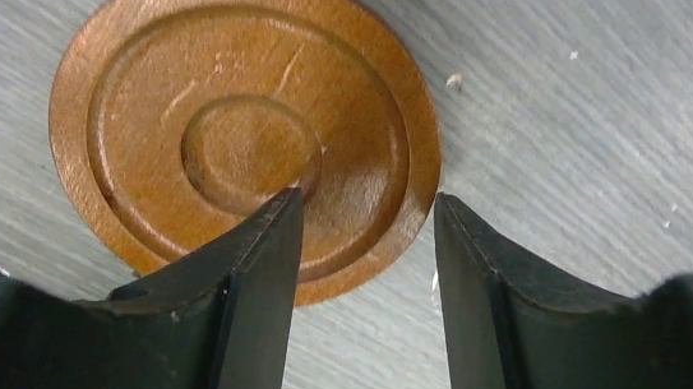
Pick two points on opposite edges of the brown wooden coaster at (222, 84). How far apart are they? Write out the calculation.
True span ~ 10.7 cm
Edge pixels: (53, 90), (440, 166)
Span in pixels = sqrt((440 - 53)**2 + (166 - 90)**2) = 394 px
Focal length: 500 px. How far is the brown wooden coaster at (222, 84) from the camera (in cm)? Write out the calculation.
Depth = focal length * true span / span in pixels = 500 * 10.7 / 394 = 13.6 cm
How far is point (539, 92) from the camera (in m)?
0.15
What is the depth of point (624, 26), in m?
0.14
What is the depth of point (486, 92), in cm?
14.6
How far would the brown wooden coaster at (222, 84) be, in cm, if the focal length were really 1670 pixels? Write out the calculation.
Depth = focal length * true span / span in pixels = 1670 * 10.7 / 394 = 45.4 cm
